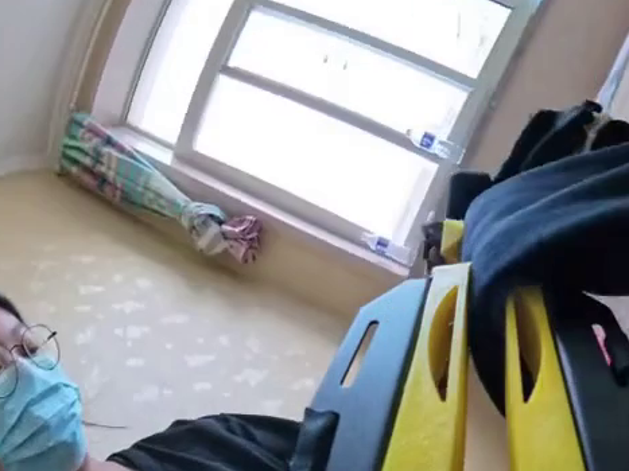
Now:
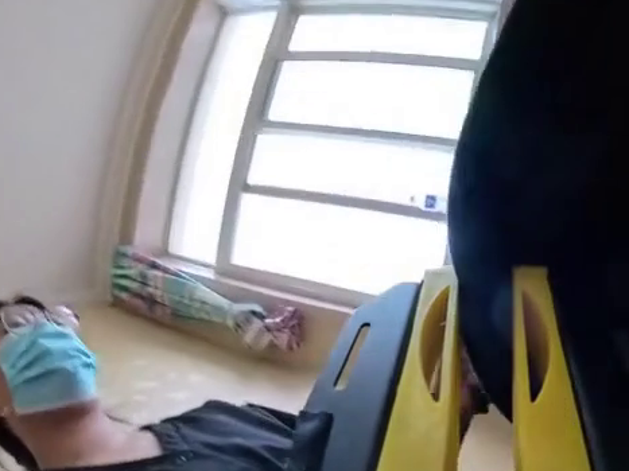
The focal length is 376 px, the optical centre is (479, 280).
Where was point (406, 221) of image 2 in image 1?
[396, 151]
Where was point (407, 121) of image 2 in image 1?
[421, 42]
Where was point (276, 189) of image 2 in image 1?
[259, 78]
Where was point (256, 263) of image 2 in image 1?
[221, 155]
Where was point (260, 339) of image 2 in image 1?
[214, 246]
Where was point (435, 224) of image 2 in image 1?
[428, 162]
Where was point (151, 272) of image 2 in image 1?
[106, 149]
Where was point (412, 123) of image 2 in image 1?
[427, 45]
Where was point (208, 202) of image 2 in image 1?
[179, 75]
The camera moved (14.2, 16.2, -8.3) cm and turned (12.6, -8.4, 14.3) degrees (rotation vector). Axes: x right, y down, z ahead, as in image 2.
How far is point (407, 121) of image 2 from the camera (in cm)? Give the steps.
Match in image 1: (421, 42)
Lens distortion: too large to triangulate
Estimated depth ≈ 198.3 cm
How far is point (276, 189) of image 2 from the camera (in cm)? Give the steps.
Match in image 1: (259, 78)
Lens distortion: too large to triangulate
Estimated depth ≈ 203.5 cm
